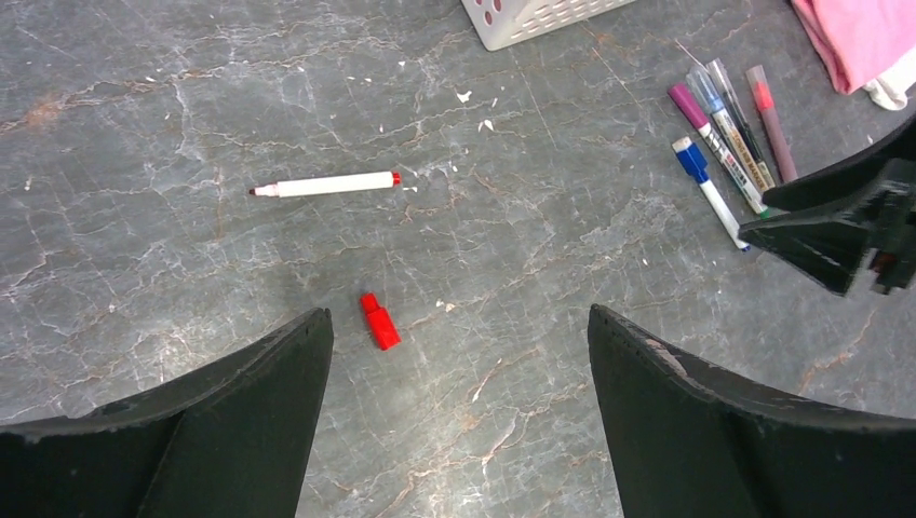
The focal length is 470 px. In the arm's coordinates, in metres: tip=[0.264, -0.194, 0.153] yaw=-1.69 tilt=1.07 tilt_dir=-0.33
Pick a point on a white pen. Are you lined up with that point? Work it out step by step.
White pen: pixel (386, 178)
Spot straight below the gripper: (381, 324)
Gap right in the picture ≈ 0.001 m
Gap up in the picture ≈ 0.089 m
Picture right, in the arm's axes = (cos(yaw), sin(yaw)) = (cos(-1.69), sin(-1.69)) = (-0.119, -0.993)
Picture up, in the arm's axes = (-sin(yaw), cos(yaw)) = (0.993, -0.119)
Move = gap right * picture right + gap up * picture up = 0.001 * (-0.119, -0.993) + 0.089 * (0.993, -0.119) = (0.088, -0.012) m
New position = tip + move = (0.264, -0.194) + (0.088, -0.012) = (0.352, -0.206) m
Length of the move = sqrt(0.088^2 + (-0.012)^2) = 0.089 m
Lined up (within 0.02 m)? 0.089 >= 0.02, so no
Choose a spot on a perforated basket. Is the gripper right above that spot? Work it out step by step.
Perforated basket: pixel (510, 24)
Spot straight below the gripper: (381, 324)
Gap right in the picture ≈ 0.070 m
Gap up in the picture ≈ 0.187 m
Picture right, in the arm's axes = (cos(yaw), sin(yaw)) = (cos(-1.69), sin(-1.69)) = (-0.119, -0.993)
Picture up, in the arm's axes = (-sin(yaw), cos(yaw)) = (0.993, -0.119)
Move = gap right * picture right + gap up * picture up = 0.070 * (-0.119, -0.993) + 0.187 * (0.993, -0.119) = (0.177, -0.092) m
New position = tip + move = (0.264, -0.194) + (0.177, -0.092) = (0.441, -0.286) m
Length of the move = sqrt(0.177^2 + (-0.092)^2) = 0.199 m
Lined up (within 0.02 m)? 0.199 >= 0.02, so no
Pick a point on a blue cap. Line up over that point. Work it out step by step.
Blue cap: pixel (691, 159)
Spot straight below the gripper: (381, 324)
Gap right in the picture ≈ 0.244 m
Gap up in the picture ≈ 0.131 m
Picture right, in the arm's axes = (cos(yaw), sin(yaw)) = (cos(-1.69), sin(-1.69)) = (-0.119, -0.993)
Picture up, in the arm's axes = (-sin(yaw), cos(yaw)) = (0.993, -0.119)
Move = gap right * picture right + gap up * picture up = 0.244 * (-0.119, -0.993) + 0.131 * (0.993, -0.119) = (0.101, -0.258) m
New position = tip + move = (0.264, -0.194) + (0.101, -0.258) = (0.365, -0.452) m
Length of the move = sqrt(0.101^2 + (-0.258)^2) = 0.277 m
Lined up already (within 0.02 m)? 0.277 >= 0.02, so no
